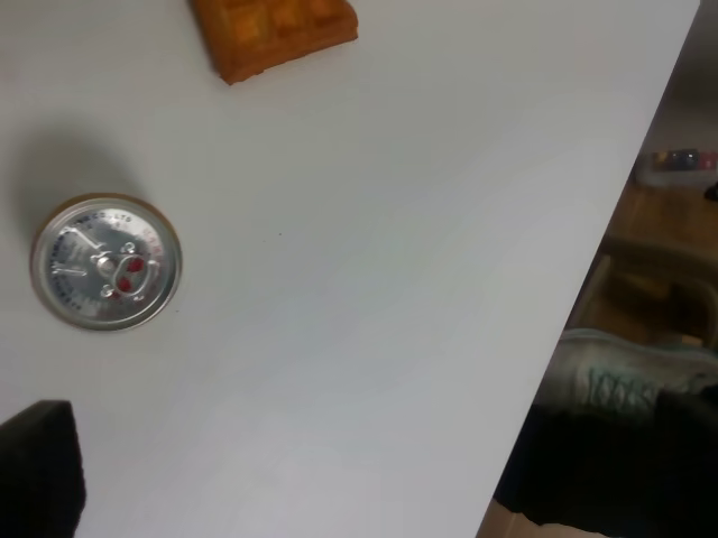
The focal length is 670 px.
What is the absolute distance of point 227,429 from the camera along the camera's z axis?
1.311ft

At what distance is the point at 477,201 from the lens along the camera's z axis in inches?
17.39

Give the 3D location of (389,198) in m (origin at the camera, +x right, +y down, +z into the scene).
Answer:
(0.021, -0.047, 0.423)

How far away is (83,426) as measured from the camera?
0.374m

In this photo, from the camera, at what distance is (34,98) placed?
14.02 inches

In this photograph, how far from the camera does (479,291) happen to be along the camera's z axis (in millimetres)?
447

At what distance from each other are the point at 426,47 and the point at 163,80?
0.530ft

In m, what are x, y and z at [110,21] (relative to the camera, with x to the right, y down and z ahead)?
(-0.132, -0.135, 0.366)

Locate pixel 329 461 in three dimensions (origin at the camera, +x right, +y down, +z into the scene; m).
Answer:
(-0.017, 0.117, 0.421)

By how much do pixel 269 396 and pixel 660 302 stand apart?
1.150m

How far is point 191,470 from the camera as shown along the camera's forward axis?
1.295 ft

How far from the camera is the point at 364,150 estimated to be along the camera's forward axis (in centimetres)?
41.5

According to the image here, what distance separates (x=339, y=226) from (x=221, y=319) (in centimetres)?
9.0

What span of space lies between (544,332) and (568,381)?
257 millimetres

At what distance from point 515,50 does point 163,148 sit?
233 mm

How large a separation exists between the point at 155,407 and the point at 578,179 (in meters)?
0.310

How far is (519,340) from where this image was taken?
0.458 meters

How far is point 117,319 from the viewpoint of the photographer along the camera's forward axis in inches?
11.74
